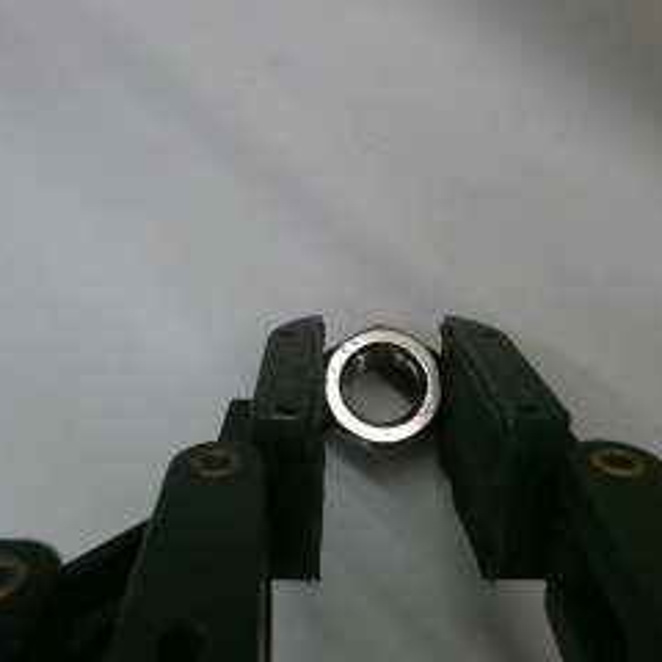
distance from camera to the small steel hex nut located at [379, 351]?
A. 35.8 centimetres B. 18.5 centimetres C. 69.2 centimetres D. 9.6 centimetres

D. 9.6 centimetres

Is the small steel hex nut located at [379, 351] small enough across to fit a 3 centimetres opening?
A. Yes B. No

A. Yes

